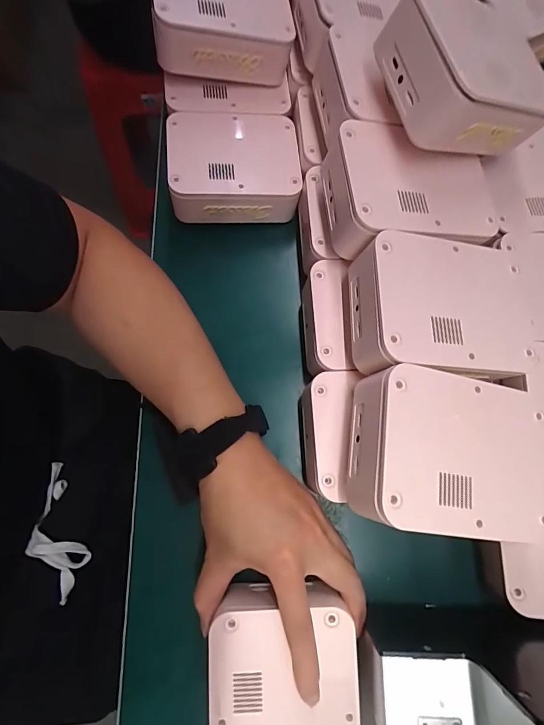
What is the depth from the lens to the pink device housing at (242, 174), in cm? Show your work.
Edge pixels: (167, 168), (300, 168)
Real size parallel to the image plane ~ 13.7 cm
Size in pixels = 300 - 167 = 133 px
Focal length ~ 370 px
Depth = focal length * real size / size in pixels = 370 * 13.7 / 133 = 38.1 cm
